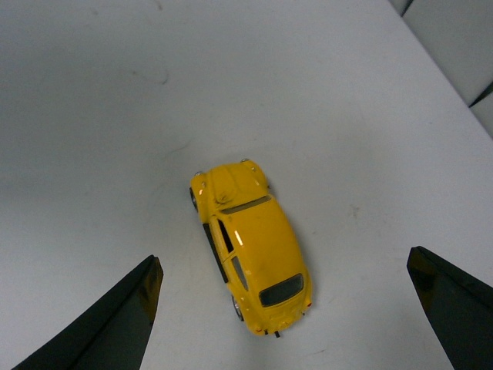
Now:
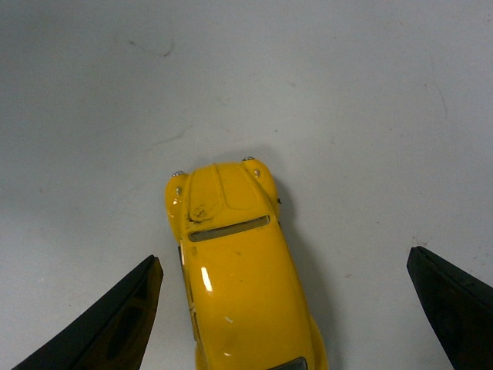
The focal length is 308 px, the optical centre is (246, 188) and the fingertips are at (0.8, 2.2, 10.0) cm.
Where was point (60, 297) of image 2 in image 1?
[120, 269]
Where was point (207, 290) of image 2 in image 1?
[243, 243]
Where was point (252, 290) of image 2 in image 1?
[269, 241]
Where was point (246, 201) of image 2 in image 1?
[251, 187]
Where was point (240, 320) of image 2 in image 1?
[265, 255]
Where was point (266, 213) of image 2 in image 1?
[265, 194]
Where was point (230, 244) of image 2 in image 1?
[251, 213]
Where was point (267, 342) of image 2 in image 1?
[282, 268]
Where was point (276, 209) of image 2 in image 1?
[268, 192]
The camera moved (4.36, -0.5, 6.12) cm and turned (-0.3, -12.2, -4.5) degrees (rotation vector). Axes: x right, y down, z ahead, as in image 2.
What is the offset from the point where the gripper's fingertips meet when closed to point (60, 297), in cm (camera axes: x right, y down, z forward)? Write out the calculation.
In image 1: (120, 269)
Lens distortion: small
Without the rotation = (120, 269) rotated by (0.3, 12.2, 4.5) degrees = (186, 255)
Shift in x = 186 − 60 = 126 px
Pixels from centre = 186 − 246 = -60 px
Depth = (focal length × move right − pixels from centre × move ahead) / shift = (308 × 4.36 − (-60) × 6.12) / 126 = (1342.88 − (-367.2)) / 126 = 1710.08 / 126 = 13.6 cm
Right of the camera = (x − centre x) × depth / focal length = (60 − 246) × 13.6 / 308 = -8.2 cm
Down from the camera = (y − centre y) × depth / focal length = (297 − 188) × 13.6 / 308 = 4.8 cm
From the fingertips = (right, down, depth) − fingertips = (-8.2, 4.8, 13.6) − (0.8, 2.2, 10.0) = (-9.0, 2.6, 3.6) cm
If I closed now, would that point be between the fingertips? no
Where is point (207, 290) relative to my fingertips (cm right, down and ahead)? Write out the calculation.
In image 1: (243, 243)
Lens distortion: small
Without the rotation = (243, 243) rotated by (0.3, 12.2, 4.5) degrees = (305, 245)
Shift in x = 305 − 207 = 98 px
Pixels from centre = 305 − 246 = 59 px
Depth = (focal length × move right − pixels from centre × move ahead) / shift = (308 × 4.36 − 59 × 6.12) / 98 = (1342.88 − 361.08) / 98 = 981.8 / 98 = 10.0 cm
Right of the camera = (x − centre x) × depth / focal length = (207 − 246) × 10.0 / 308 = -1.3 cm
Down from the camera = (y − centre y) × depth / focal length = (290 − 188) × 10.0 / 308 = 3.3 cm
From the fingertips = (right, down, depth) − fingertips = (-1.3, 3.3, 10.0) − (0.8, 2.2, 10.0) = (-2.1, 1.1, 0.0) cm
If I closed now, would that point be between the fingertips? maybe
